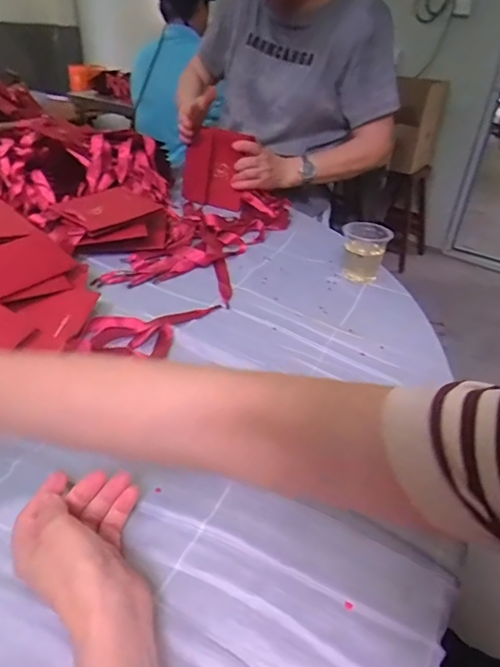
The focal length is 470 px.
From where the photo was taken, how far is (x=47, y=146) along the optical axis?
0.87 m

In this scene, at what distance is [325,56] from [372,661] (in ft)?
3.26

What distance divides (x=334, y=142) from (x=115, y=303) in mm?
676

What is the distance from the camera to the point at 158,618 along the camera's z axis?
0.998ft

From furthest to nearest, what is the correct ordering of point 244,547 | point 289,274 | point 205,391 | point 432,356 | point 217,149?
point 217,149 → point 289,274 → point 432,356 → point 244,547 → point 205,391

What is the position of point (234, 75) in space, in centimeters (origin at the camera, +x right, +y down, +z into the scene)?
(-3.2, -53.5, 98.2)

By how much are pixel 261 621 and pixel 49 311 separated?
0.41 meters

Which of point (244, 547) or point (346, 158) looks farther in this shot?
point (346, 158)

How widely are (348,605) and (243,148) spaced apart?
0.77 m

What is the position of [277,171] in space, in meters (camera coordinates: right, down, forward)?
(0.055, -0.324, 0.947)

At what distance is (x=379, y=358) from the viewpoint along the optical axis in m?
0.56

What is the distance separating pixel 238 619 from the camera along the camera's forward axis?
1.016ft

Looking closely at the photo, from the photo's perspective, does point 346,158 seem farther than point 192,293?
Yes

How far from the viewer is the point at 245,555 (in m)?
0.34

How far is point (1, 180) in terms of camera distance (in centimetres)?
84.3

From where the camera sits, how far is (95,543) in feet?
0.91

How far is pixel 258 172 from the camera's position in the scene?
0.92m

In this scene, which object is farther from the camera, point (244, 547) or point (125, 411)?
point (244, 547)

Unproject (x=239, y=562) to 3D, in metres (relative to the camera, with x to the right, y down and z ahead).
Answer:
(-0.008, 0.164, 0.340)

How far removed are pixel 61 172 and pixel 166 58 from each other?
0.70 meters

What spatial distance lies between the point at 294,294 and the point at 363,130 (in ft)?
1.73

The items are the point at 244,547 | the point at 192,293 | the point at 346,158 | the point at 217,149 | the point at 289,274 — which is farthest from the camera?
the point at 346,158

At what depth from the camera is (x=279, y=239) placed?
843 millimetres
